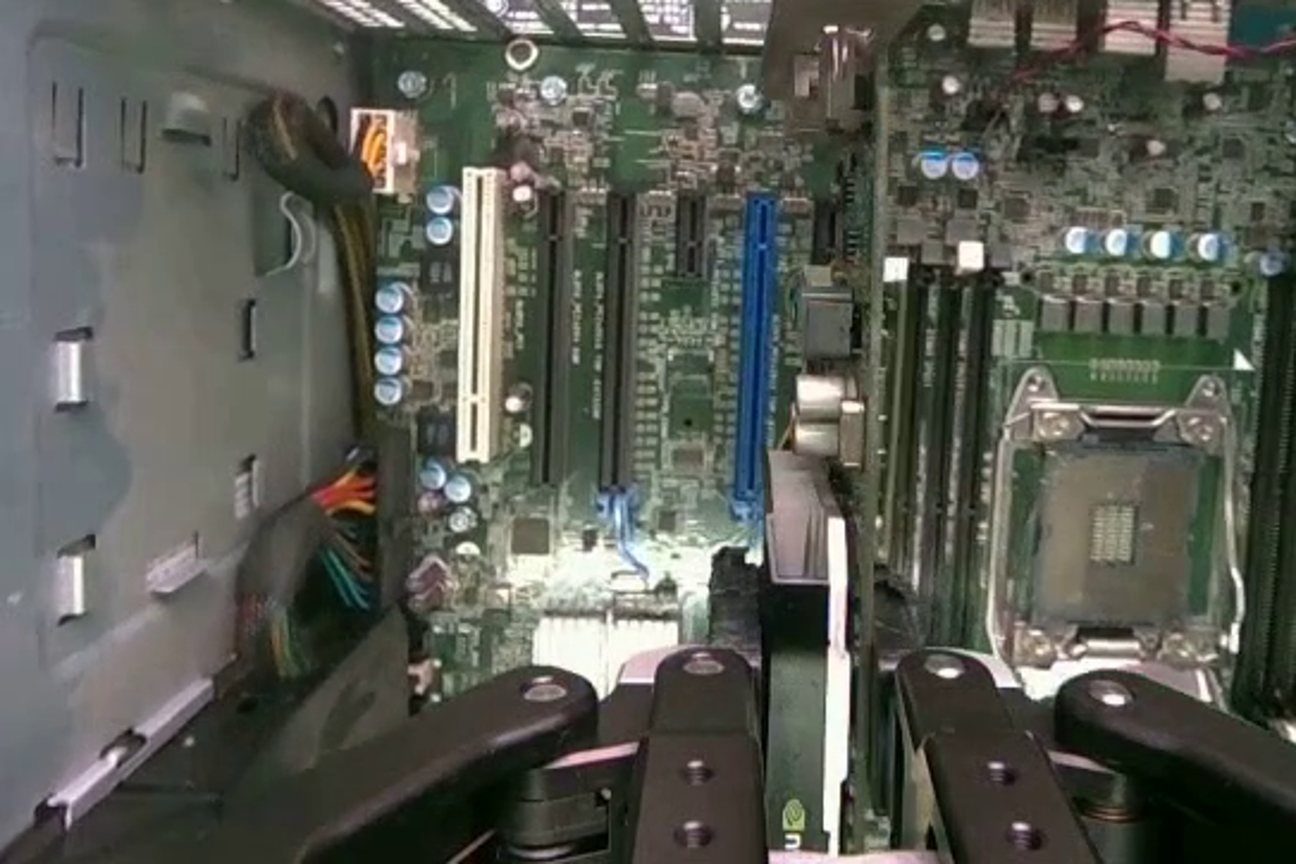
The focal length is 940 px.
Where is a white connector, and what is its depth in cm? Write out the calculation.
Position in the image: (480, 344)
Opposite edges: (478, 462), (484, 168)
Apparent size = sqrt((484 - 478)^2 + (462 - 168)^2) = 294 px
True size: about 8.5 cm
Depth = focal length * true size / apparent size = 940 * 8.5 / 294 = 27.2 cm
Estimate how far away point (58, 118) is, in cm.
15.8
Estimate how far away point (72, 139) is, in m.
0.16
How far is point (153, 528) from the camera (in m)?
0.19
